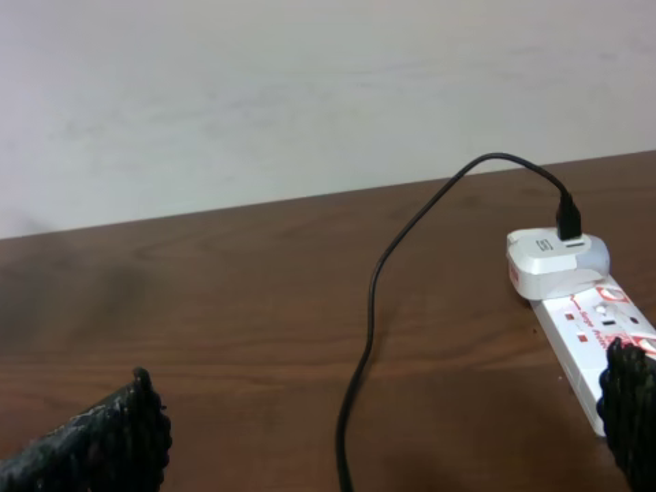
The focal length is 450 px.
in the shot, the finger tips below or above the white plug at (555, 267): below
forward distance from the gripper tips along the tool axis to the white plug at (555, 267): 21.4 cm
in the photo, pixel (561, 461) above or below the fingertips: below
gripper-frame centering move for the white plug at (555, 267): 13.5 cm right, 7.7 cm down
